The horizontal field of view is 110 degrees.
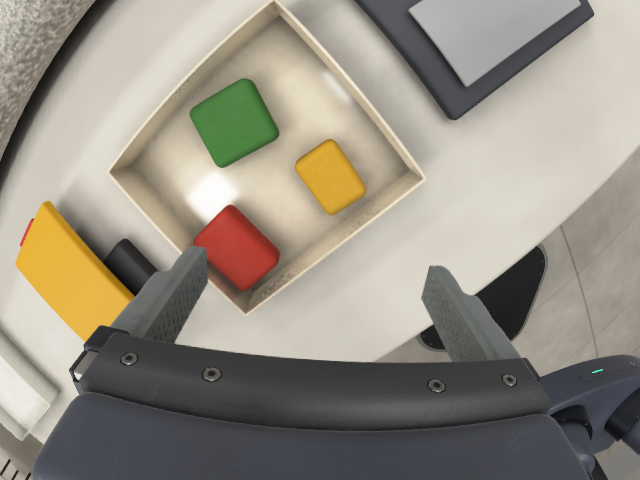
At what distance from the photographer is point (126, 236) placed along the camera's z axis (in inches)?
15.24

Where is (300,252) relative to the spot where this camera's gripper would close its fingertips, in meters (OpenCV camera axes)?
(-0.022, -0.002, 0.227)

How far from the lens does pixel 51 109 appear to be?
0.318m

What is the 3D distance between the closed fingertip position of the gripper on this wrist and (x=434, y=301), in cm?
5.8

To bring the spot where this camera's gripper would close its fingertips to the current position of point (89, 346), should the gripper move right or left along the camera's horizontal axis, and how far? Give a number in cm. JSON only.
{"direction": "left", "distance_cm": 6.6}

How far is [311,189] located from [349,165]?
0.147 ft

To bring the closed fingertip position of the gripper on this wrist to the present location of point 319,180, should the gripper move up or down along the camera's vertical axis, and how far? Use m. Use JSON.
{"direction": "up", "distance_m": 0.076}

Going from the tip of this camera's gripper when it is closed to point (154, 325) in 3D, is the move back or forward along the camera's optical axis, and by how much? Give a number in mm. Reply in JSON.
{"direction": "back", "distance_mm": 64}

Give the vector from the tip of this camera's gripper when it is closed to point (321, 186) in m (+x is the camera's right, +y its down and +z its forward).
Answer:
(0.003, -0.070, 0.163)

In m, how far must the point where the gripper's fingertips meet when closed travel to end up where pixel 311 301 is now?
0.266

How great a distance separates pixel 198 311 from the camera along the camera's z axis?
429 millimetres

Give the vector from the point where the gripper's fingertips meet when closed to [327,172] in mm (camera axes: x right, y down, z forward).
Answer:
(9, -83, 158)

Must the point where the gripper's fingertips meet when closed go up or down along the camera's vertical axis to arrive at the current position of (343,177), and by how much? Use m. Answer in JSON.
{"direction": "up", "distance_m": 0.079}

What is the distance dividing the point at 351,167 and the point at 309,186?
0.151ft

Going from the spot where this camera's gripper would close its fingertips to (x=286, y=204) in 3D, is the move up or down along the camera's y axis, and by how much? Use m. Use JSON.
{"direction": "up", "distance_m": 0.057}

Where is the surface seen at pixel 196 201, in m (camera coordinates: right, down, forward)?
(-0.143, -0.045, 0.366)

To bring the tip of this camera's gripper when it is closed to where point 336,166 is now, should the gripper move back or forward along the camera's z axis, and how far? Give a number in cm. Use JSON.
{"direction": "forward", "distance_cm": 15.6}

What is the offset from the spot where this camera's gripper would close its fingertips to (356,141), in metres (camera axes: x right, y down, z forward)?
(0.040, -0.122, 0.179)

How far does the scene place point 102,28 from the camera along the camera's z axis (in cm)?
28.5

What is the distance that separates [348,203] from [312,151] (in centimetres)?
6.4
